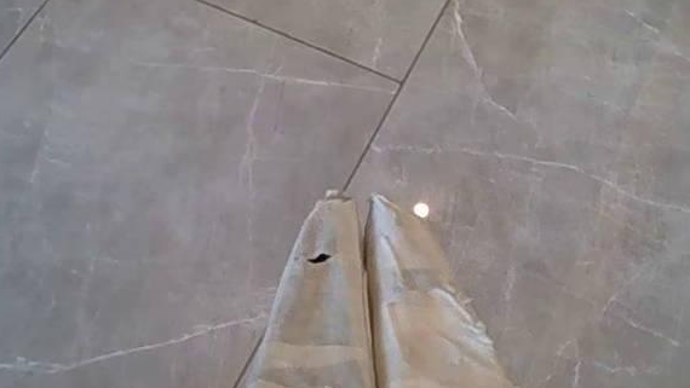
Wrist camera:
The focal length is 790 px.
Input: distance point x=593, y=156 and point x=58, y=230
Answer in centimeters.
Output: About 55.8 centimeters, straight-line.
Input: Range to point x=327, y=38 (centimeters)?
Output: Maybe 90.5 centimeters.
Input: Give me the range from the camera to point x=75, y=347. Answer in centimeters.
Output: Somewhere near 70.6 centimeters.
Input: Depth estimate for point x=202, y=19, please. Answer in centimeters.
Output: About 90.7 centimeters.
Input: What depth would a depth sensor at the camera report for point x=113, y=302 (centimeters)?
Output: Depth: 73.1 centimeters.
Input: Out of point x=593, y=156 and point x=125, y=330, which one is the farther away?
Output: I think point x=593, y=156.
